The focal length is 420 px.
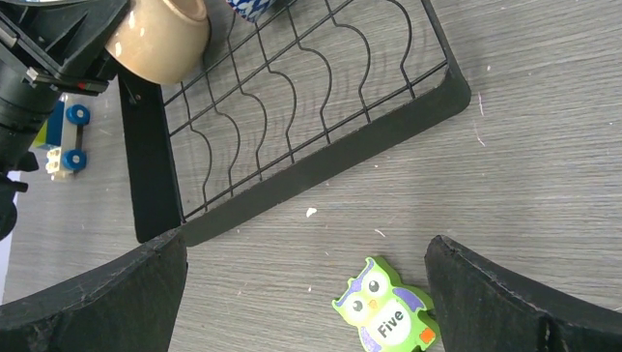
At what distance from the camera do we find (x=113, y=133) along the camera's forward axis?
0.540m

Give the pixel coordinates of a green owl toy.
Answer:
[384, 314]

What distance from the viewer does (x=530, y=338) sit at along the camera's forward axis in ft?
0.253

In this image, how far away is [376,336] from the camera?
0.917ft

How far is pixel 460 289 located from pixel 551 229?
0.169 meters

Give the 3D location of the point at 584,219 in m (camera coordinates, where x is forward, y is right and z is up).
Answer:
(0.238, 0.159, -0.025)

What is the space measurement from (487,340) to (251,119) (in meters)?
0.310

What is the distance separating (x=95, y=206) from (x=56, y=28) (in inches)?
10.27

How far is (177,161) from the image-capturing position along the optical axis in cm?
42.3

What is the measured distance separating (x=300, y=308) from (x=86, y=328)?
270 mm

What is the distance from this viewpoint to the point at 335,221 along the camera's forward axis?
1.092 ft

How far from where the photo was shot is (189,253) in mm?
424

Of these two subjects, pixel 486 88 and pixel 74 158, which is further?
pixel 74 158

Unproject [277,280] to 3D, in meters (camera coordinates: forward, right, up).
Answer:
(0.356, -0.028, -0.090)

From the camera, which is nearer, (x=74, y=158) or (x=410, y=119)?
(x=410, y=119)

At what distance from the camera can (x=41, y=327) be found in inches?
2.71

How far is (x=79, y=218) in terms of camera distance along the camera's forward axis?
558mm

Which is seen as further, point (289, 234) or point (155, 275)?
point (289, 234)
